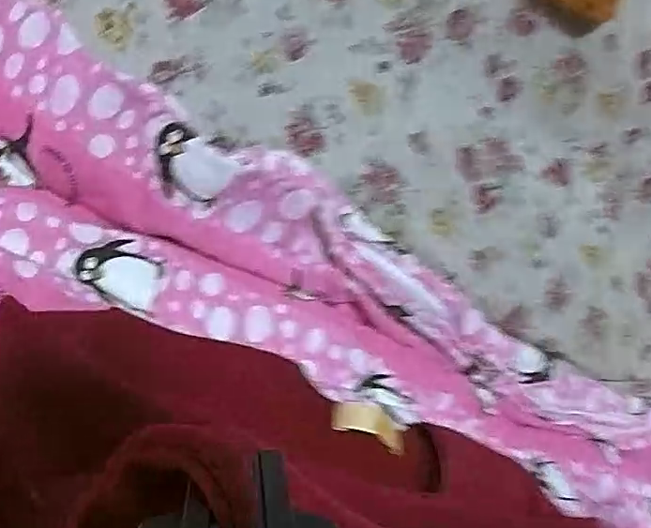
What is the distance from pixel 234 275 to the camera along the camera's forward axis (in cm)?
35.2

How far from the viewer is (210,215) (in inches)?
13.11

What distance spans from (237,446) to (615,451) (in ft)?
1.699

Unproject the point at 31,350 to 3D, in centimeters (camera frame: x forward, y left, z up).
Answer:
(20.2, 11.4, -3.2)

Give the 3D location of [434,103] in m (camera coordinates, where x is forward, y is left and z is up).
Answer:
(0.413, -0.083, 0.119)

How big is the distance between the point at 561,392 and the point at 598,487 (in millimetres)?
104

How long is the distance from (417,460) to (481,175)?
21.9 cm

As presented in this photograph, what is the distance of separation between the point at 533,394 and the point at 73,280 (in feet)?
1.207

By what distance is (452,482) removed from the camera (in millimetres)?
321

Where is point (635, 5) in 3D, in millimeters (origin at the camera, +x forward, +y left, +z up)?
(413, -274, 226)

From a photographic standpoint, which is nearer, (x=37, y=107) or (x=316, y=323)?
(x=37, y=107)

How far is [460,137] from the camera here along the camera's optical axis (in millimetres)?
422

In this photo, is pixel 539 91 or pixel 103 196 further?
pixel 539 91

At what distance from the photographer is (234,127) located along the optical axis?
1.147 ft

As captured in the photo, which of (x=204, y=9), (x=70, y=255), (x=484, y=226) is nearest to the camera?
(x=70, y=255)

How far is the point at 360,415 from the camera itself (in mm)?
328

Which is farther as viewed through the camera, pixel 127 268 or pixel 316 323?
pixel 316 323

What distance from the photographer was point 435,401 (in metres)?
0.403

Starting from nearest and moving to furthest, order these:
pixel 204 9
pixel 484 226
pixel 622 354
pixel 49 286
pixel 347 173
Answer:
pixel 49 286
pixel 204 9
pixel 347 173
pixel 484 226
pixel 622 354

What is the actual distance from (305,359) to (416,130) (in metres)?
0.179

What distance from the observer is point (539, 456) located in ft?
1.474

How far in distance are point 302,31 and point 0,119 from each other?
0.198m

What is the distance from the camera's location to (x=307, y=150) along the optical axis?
367 mm
